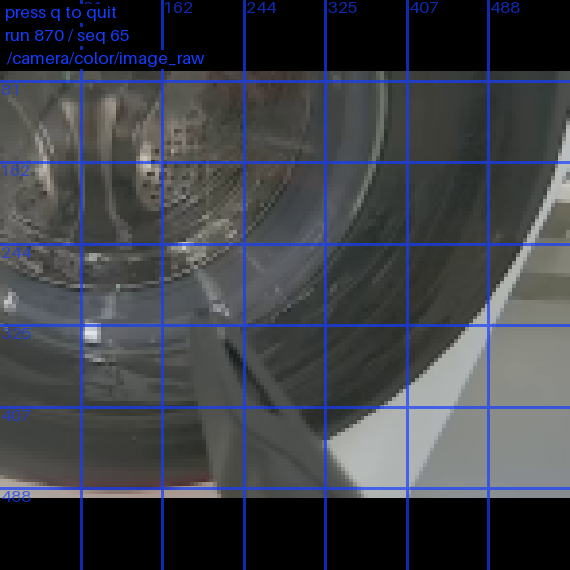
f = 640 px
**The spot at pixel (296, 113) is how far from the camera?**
15.8in

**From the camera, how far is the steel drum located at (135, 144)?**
15.0in

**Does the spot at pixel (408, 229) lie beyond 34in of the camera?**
no

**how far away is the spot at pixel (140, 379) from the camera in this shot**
16.1in

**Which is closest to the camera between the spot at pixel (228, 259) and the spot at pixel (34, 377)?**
the spot at pixel (34, 377)

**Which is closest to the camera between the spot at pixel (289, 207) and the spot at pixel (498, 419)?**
the spot at pixel (289, 207)

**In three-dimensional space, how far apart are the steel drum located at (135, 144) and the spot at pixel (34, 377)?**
6.3in

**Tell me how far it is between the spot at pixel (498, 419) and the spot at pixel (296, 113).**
30.4in

